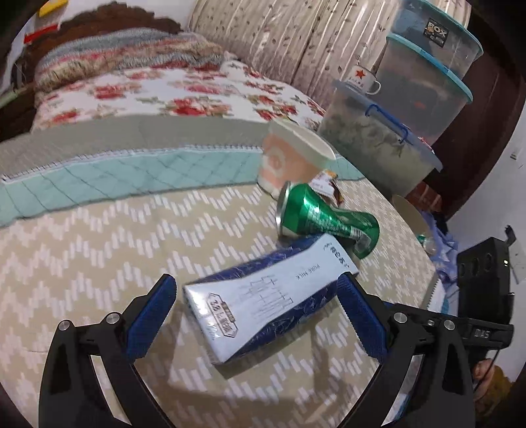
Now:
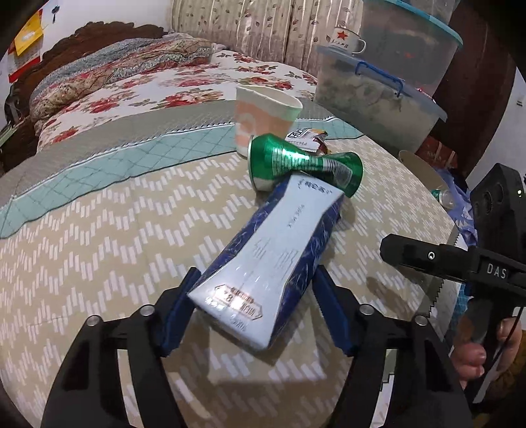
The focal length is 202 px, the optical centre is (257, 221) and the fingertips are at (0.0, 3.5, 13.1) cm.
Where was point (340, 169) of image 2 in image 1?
[363, 239]
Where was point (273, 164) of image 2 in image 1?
[307, 220]
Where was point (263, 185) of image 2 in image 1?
[290, 233]
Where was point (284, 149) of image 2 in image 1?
[320, 209]
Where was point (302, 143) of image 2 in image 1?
[318, 185]
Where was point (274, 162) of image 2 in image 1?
[308, 219]
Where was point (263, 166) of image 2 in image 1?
[296, 218]
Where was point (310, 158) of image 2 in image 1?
[341, 224]
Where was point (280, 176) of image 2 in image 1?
[310, 232]
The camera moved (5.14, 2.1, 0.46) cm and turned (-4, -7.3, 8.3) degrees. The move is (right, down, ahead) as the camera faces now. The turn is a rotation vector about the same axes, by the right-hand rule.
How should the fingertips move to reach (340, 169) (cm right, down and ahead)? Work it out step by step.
Match in image 1: (363, 239)
Lens distortion: too large to triangulate
Depth ≈ 14.6 cm
Right of the camera ≈ 6.5 cm
Down from the camera ≈ -4.1 cm
From the fingertips = (right, down, depth) − fingertips = (6.5, -4.1, 14.6) − (0.0, 3.5, 13.1) = (6.5, -7.6, 1.5) cm
Would the fingertips close on that exact spot? no
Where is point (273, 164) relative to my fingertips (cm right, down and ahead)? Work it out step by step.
Match in image 1: (307, 220)
Lens distortion: small
Without the rotation = (307, 220) rotated by (4, 7.3, -8.3) degrees = (334, 196)
Disparity in x = 334 − 273 = 61 px
Pixels from centre = 334 − 257 = 77 px
Depth = (focal length × move right − pixels from centre × move ahead) ÷ disparity = (202 × 5.14 − 77 × 0.46) ÷ 61 = (1038.28 − 35.42) ÷ 61 = 1002.86 ÷ 61 = 16.4 cm
Right of the camera ≈ 1.3 cm
Down from the camera ≈ -4.8 cm
From the fingertips = (right, down, depth) − fingertips = (1.3, -4.8, 16.4) − (0.0, 3.5, 13.1) = (1.3, -8.3, 3.3) cm
Would the fingertips close on that exact spot? no
